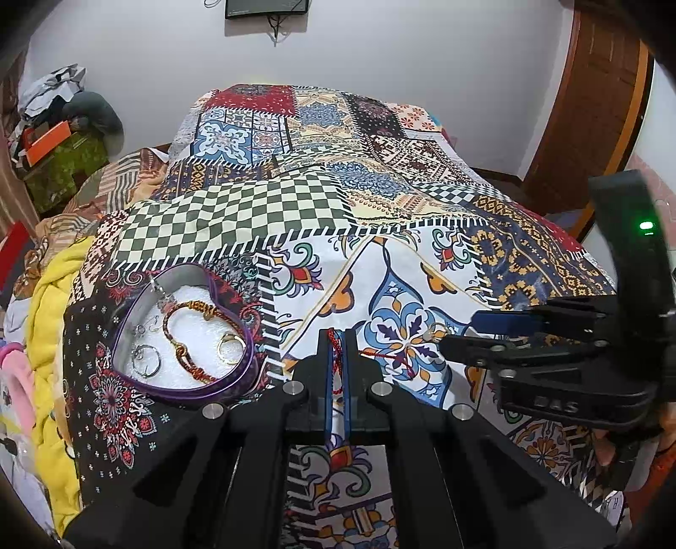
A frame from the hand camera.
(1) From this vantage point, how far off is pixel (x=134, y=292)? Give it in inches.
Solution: 6.7 in
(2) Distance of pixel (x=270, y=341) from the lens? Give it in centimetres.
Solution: 17.4 cm
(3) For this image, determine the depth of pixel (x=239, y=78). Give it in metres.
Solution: 0.998 m
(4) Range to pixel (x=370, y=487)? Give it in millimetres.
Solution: 113 mm
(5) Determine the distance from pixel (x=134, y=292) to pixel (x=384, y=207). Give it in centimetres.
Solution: 25.3 cm
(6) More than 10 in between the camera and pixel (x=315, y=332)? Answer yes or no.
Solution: no
